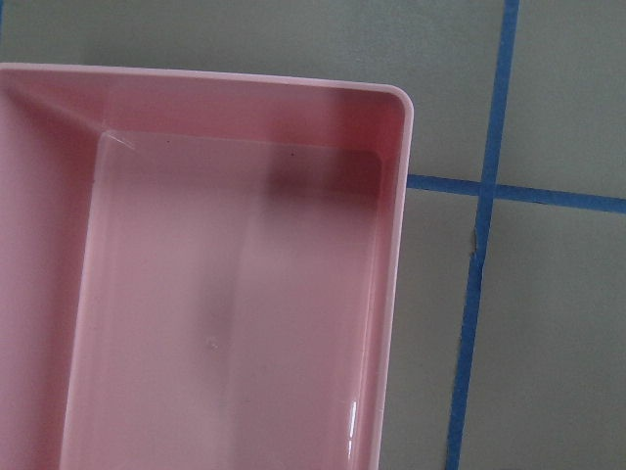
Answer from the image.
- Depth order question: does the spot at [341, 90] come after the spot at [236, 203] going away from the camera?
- no
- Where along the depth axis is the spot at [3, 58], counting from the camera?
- 37.0 centimeters
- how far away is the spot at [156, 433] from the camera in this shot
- 34.2 centimeters
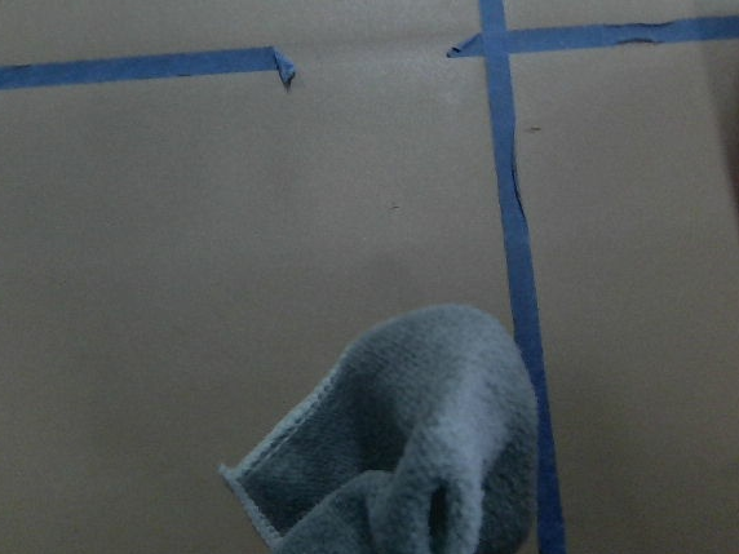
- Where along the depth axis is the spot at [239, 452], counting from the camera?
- 22.5 centimeters
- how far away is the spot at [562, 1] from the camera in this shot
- 24.4 centimeters
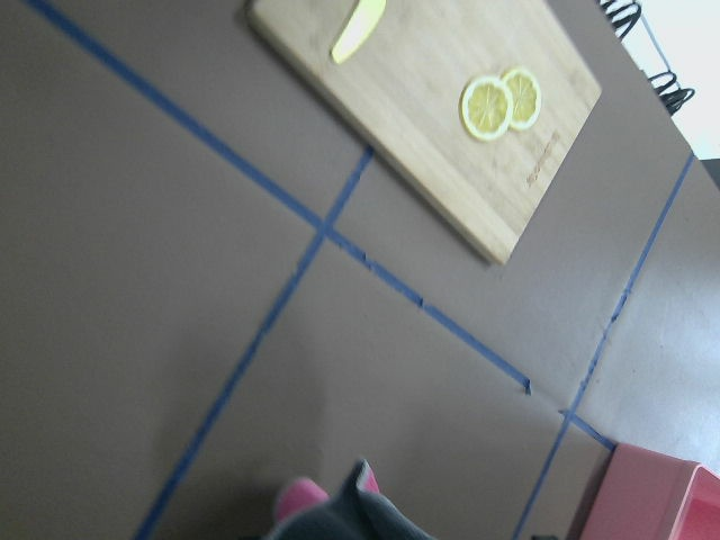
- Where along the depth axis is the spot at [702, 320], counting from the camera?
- 76.1 centimeters
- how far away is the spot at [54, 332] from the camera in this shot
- 36.0 centimeters
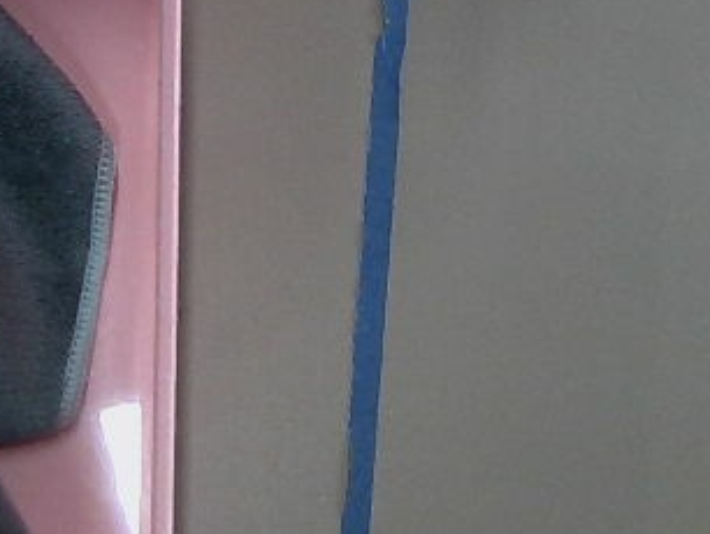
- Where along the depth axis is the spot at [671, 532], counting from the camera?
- 39.1 centimeters
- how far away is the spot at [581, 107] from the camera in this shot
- 36.1 centimeters
